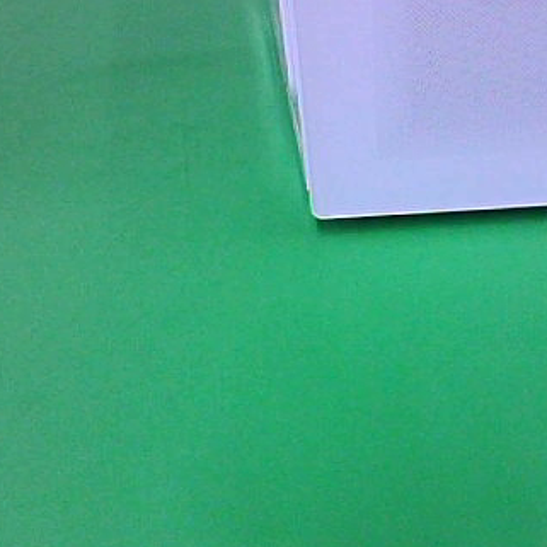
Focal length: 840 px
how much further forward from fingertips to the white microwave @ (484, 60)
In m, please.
0.385 meters
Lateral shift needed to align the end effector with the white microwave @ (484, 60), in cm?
9.4 centimeters to the right
